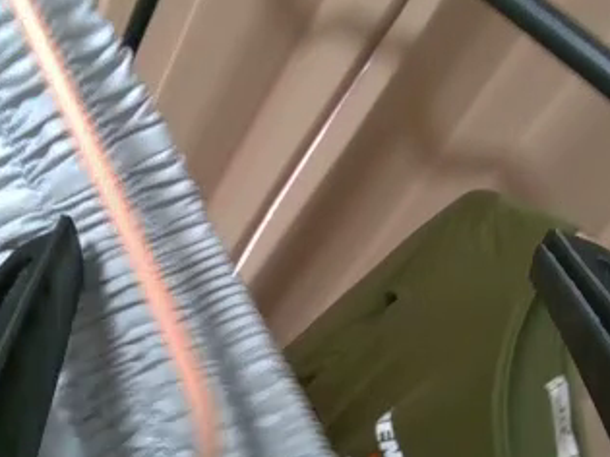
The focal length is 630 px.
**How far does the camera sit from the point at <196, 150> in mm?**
Around 752 millimeters.

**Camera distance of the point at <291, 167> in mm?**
Around 733 millimeters.

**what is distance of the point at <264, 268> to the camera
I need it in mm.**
Around 805 millimeters.

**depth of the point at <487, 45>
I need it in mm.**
Around 559 millimeters.

